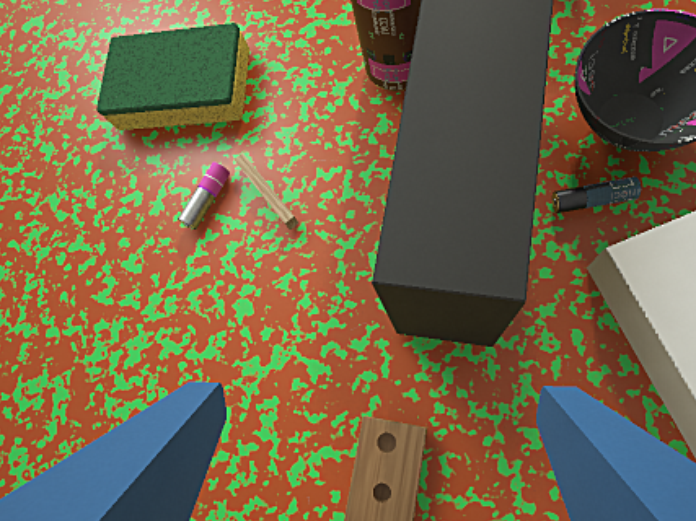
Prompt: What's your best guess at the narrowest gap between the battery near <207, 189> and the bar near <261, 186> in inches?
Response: 0.3 in

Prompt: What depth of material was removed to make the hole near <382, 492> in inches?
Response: 0.3 in

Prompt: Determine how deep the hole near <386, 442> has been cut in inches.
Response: 0.2 in

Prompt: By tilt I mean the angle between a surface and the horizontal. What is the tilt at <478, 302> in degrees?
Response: 88°

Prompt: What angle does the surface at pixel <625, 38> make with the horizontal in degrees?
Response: 65°

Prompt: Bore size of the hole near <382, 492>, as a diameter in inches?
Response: 0.4 in

